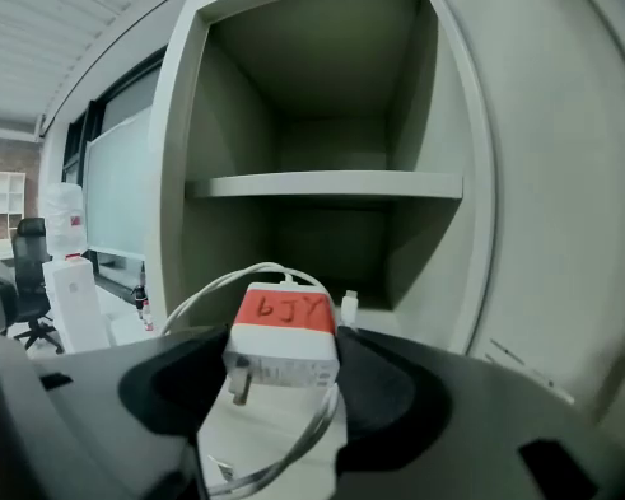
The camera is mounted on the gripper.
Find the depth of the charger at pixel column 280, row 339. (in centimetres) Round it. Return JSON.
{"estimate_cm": 9}
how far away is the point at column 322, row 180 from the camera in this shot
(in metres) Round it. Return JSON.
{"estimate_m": 0.16}
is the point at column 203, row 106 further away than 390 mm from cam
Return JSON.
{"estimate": false}
